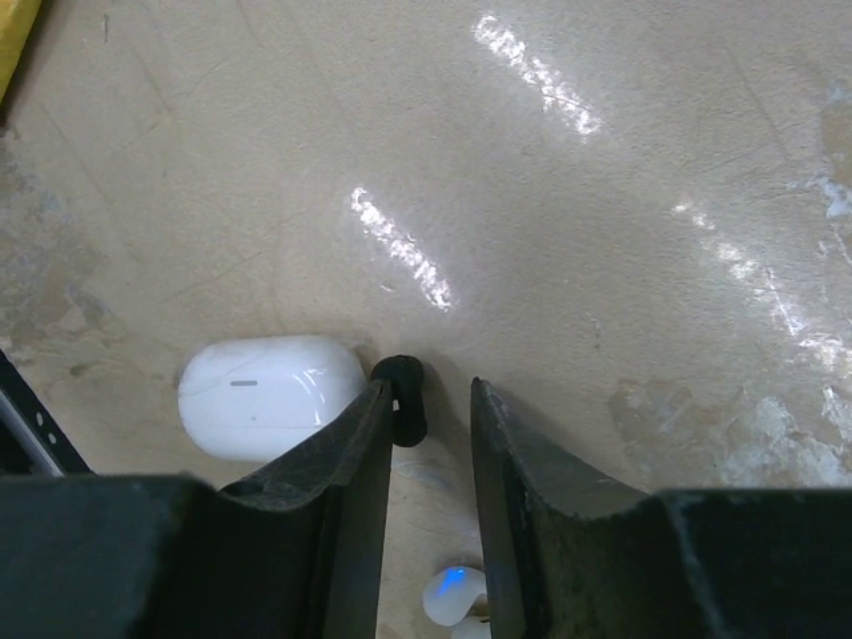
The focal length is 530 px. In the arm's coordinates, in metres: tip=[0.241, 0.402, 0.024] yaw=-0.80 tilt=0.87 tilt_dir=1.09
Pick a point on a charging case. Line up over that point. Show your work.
Charging case: pixel (266, 397)
Where the gripper would land: (444, 384)
Offset right in the picture ~ -0.047 m
Offset up in the picture ~ -0.002 m
Picture right, in the arm's axes = (cos(yaw), sin(yaw)) = (cos(-0.80), sin(-0.80)) = (0.697, -0.717)
Picture up, in the arm's axes = (-sin(yaw), cos(yaw)) = (0.717, 0.697)
Move = offset right * picture right + offset up * picture up = -0.047 * (0.697, -0.717) + (-0.002) * (0.717, 0.697) = (-0.034, 0.032) m
New position = tip + move = (0.241, 0.402) + (-0.034, 0.032) = (0.207, 0.434) m
Distance to move = sqrt((-0.034)**2 + 0.032**2) = 0.047 m
Lined up already (within 0.02 m)? 0.047 >= 0.02, so no
